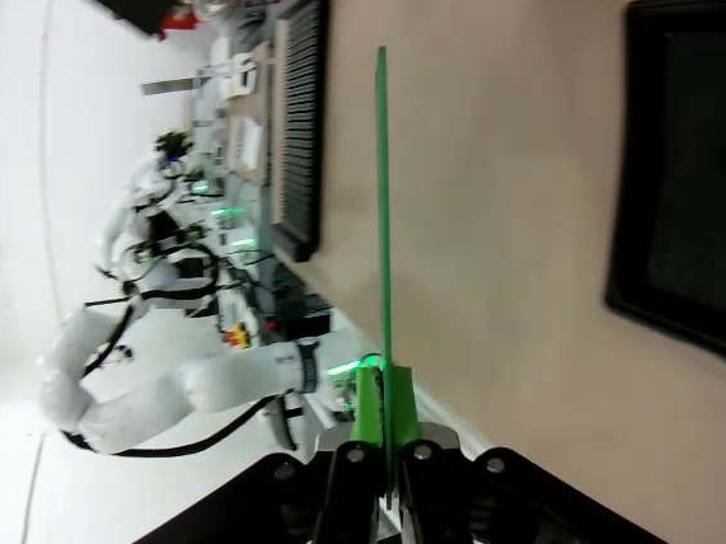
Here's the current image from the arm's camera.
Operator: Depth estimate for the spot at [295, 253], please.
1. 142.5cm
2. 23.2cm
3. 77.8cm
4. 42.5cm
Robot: 3.
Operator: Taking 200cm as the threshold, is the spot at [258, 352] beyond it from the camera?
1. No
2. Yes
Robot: 1.
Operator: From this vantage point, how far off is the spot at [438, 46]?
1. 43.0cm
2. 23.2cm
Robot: 1.
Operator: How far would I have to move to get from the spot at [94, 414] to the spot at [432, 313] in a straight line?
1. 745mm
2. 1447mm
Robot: 1.
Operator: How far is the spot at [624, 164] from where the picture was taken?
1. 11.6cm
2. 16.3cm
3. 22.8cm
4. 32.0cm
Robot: 3.
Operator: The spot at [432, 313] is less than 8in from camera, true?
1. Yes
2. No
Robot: 2.
